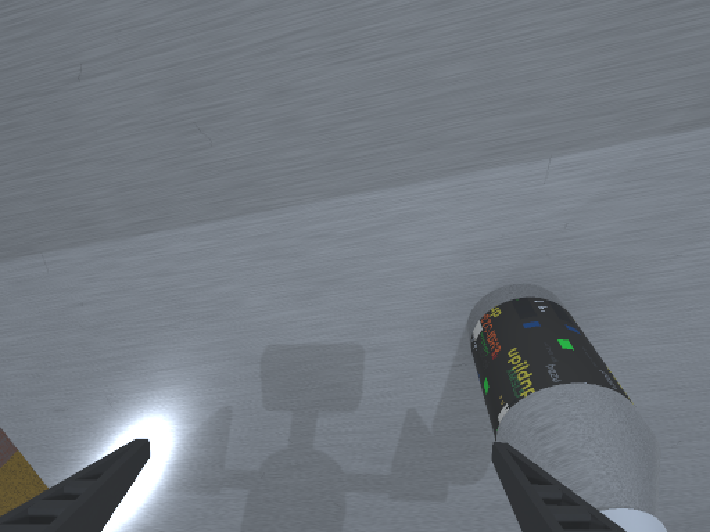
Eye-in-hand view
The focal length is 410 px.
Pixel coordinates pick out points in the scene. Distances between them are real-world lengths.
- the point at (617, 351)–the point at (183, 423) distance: 11.4in
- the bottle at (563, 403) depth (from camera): 5.9in
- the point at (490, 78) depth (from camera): 7.3in
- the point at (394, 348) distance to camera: 10.0in
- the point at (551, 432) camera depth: 5.7in
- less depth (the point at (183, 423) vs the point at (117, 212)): the point at (117, 212)
